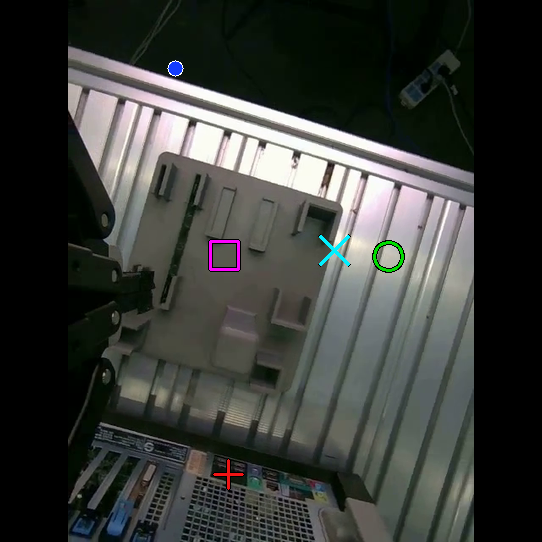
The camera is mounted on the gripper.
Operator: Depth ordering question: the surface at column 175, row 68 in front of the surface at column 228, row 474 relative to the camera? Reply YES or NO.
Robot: NO.
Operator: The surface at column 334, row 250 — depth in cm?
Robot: 37.5
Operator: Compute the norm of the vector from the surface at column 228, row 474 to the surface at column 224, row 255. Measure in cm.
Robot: 22.2
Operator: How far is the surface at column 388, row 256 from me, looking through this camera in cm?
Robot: 37.7
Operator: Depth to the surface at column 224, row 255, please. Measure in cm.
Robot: 36.1
